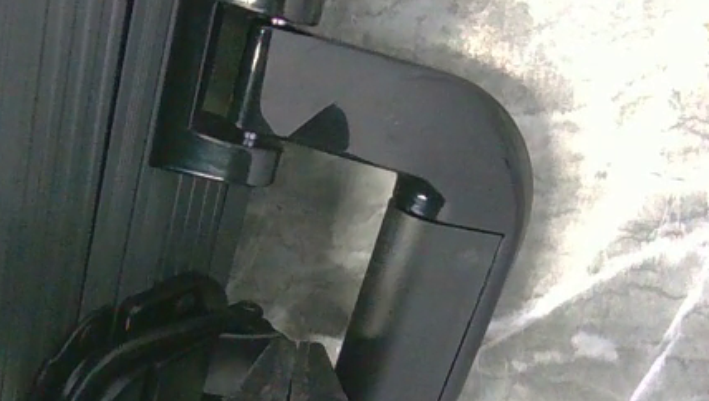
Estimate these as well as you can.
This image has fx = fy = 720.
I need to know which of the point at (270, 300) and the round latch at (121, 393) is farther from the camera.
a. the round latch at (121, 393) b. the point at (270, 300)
b.
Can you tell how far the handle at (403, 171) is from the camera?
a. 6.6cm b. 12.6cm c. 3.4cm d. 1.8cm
b.
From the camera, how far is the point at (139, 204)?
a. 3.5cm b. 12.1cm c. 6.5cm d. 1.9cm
b.
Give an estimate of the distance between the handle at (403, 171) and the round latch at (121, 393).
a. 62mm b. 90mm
a.
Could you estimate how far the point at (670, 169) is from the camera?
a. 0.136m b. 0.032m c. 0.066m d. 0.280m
a.
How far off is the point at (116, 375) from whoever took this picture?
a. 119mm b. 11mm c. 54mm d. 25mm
a.
